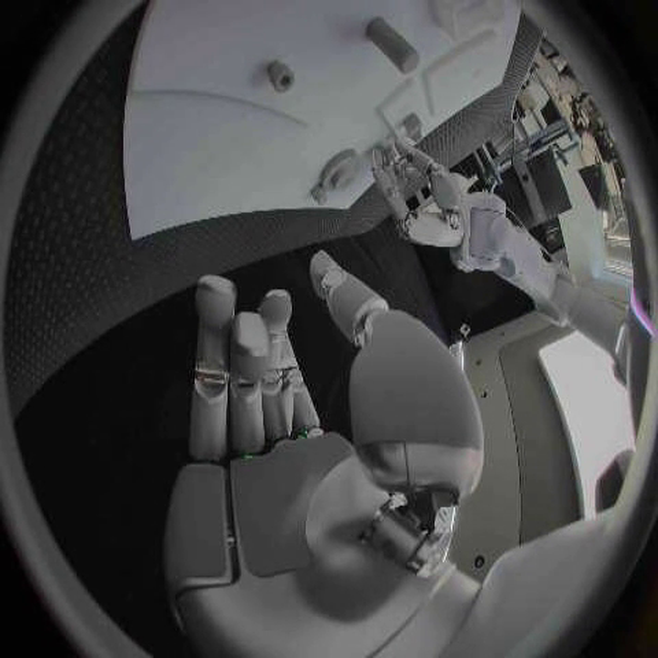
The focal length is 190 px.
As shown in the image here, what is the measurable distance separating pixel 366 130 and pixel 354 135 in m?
0.019

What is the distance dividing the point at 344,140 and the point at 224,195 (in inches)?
5.63

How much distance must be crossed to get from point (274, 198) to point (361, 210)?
0.321 metres

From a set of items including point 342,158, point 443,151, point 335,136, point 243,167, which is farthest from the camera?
point 443,151

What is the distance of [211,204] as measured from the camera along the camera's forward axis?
0.144 metres

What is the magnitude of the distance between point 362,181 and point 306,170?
0.522 ft

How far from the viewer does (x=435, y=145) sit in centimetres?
28.3

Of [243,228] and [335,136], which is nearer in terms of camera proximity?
[335,136]

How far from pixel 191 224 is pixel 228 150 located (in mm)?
80

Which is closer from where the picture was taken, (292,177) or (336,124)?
(336,124)

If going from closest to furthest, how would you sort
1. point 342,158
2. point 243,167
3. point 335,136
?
point 243,167 → point 335,136 → point 342,158

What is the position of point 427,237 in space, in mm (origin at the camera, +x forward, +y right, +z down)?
(220, 142, -100)

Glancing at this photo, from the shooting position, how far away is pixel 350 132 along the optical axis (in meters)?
0.162

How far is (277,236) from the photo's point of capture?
305mm

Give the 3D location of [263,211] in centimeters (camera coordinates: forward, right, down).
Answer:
(21.9, -8.1, -12.4)

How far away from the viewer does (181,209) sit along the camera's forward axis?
120 mm

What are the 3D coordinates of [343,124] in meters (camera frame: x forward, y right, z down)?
(0.145, 0.020, -0.169)

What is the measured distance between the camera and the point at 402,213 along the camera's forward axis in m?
0.226

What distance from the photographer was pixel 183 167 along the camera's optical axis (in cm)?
9.0

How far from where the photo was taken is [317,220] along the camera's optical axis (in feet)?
1.151

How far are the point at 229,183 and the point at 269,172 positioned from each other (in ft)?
0.140

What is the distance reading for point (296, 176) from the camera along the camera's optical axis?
0.188 m

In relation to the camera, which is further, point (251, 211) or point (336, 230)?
point (336, 230)
